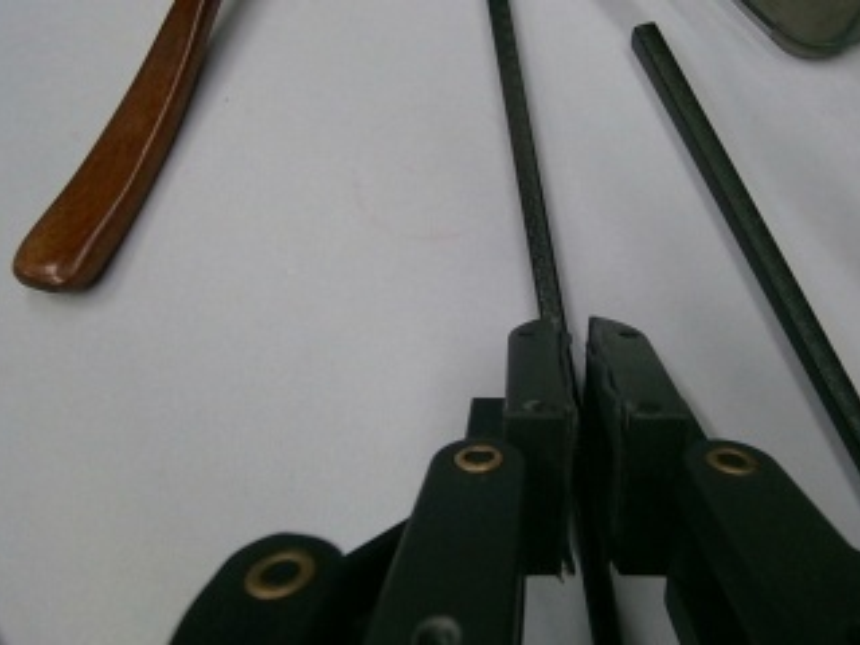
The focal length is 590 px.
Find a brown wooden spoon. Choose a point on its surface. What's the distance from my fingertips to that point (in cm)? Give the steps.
Where the fingertips would meet: pixel (558, 356), depth ≈ 11.2 cm
Brown wooden spoon: pixel (71, 243), depth ≈ 12.4 cm
Forward = object depth - fingertip depth = 12.4 - 11.2 = 1.2 cm
Right of the fingertips ≈ -10.3 cm
Down from the fingertips ≈ -2.3 cm
Total distance = sqrt(forward^2 + right^2 + down^2) = sqrt(1.2^2 + (-10.3)^2 + (-2.3)^2) = 10.6 cm
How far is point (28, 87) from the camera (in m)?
0.154
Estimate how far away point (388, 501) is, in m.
0.105
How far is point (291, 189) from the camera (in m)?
0.135
